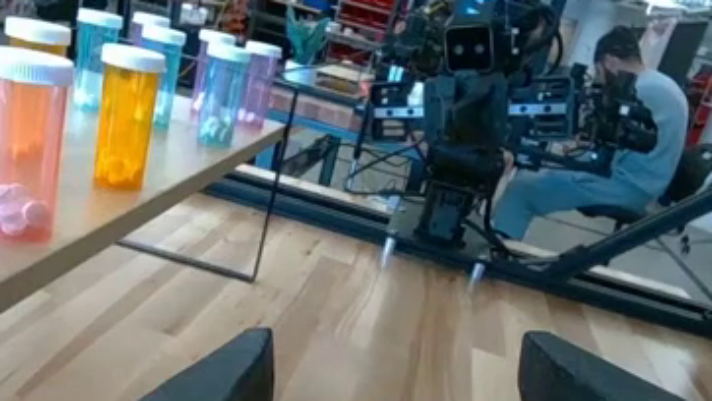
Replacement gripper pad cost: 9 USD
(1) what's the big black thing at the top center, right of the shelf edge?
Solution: Black robotic equipment with cables
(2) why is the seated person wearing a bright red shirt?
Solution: The shirt isn't red, it's light blue-grey.
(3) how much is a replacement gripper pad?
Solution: A replacement gripper pad costs 9 USD.
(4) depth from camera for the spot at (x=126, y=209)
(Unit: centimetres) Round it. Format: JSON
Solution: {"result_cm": 27}
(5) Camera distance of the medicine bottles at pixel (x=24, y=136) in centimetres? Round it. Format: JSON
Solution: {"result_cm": 21}
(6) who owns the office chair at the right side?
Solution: I can't tell who owns the chair from a photo.
